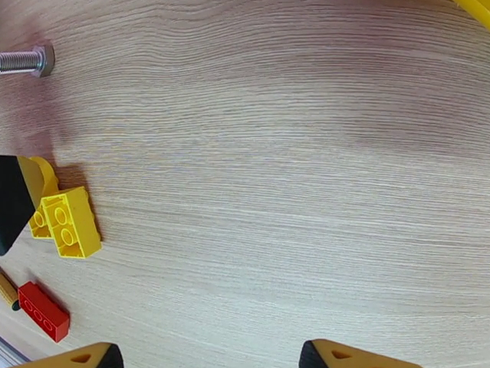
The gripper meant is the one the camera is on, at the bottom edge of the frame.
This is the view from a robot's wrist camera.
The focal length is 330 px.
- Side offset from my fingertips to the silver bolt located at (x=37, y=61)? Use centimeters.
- left: 12.5 centimeters
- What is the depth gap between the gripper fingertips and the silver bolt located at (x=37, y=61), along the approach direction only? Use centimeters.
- around 16.1 centimeters
